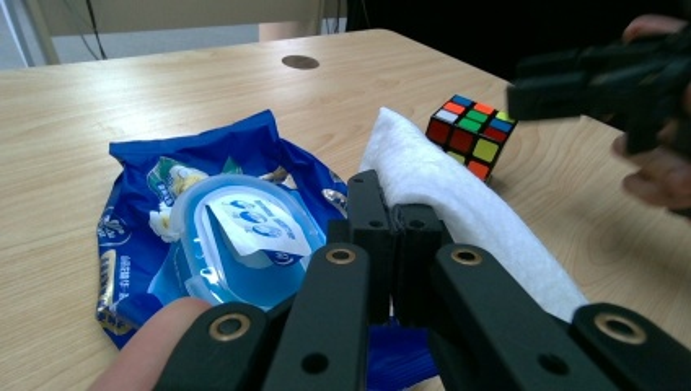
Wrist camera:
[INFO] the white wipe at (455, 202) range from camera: 0.09 metres
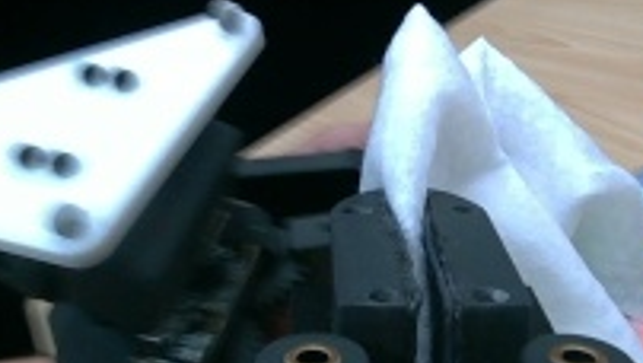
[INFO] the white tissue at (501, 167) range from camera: 0.11 metres
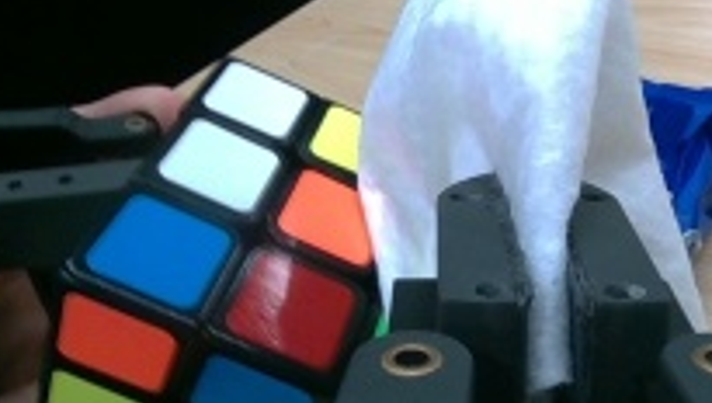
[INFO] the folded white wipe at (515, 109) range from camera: 0.10 metres
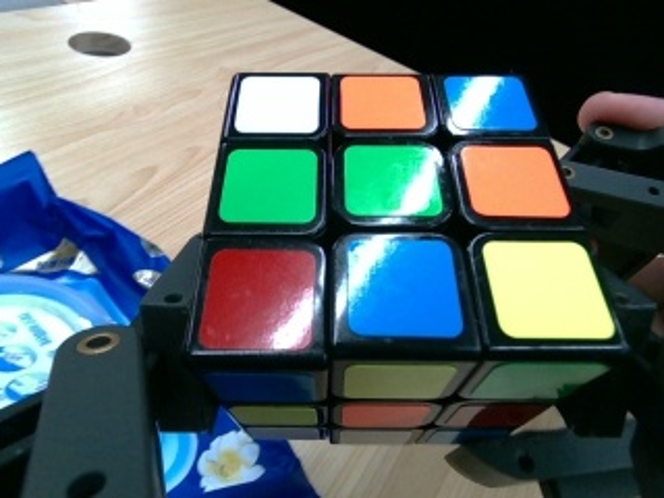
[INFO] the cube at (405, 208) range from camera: 0.08 metres
